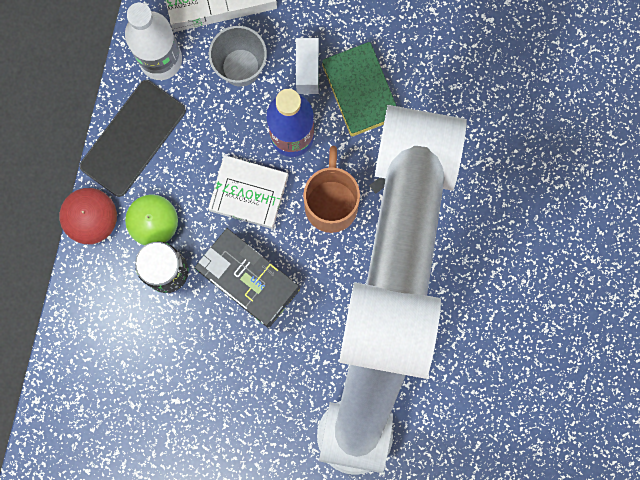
What distance is there between the mug @ 331,197 and the box @ 247,278? -> 0.18m
What depth does the camera see the mug @ 331,197 at? -> 1.96m
Camera distance of the box @ 247,278? -> 1.87m
What's the spatial distance between the spot at pixel 451,366 and the cup @ 238,55? -> 0.52m
What's the as-the-crow-flies distance from the spot at pixel 334,308 to the sponge @ 359,88? -> 0.30m
Checking: how far is the spot at pixel 320,191 from the spot at pixel 445,215? -> 0.17m
how far is it the spot at pixel 397,310 to the spot at pixel 535,65 -> 0.77m
